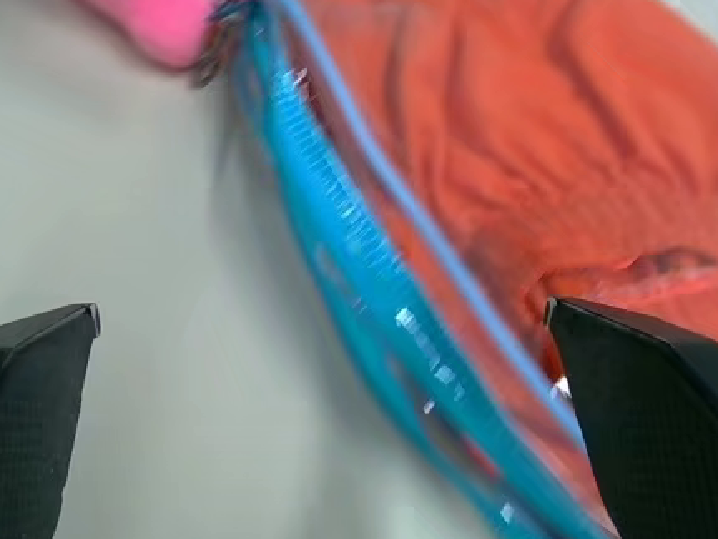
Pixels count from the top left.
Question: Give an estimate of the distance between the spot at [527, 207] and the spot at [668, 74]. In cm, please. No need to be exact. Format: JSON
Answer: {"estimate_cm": 10}

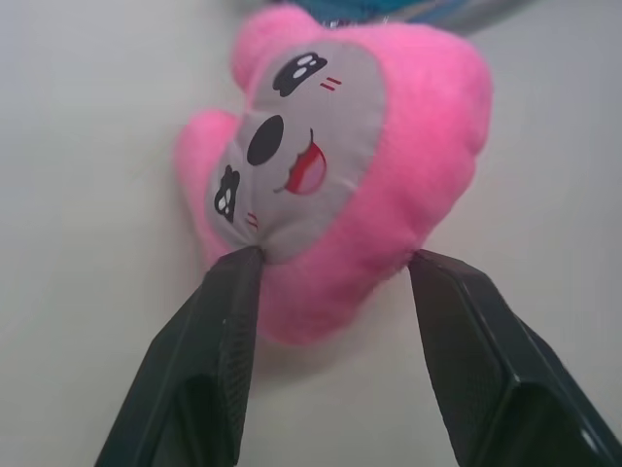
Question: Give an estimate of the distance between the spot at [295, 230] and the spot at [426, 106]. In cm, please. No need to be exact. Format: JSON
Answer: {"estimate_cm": 4}

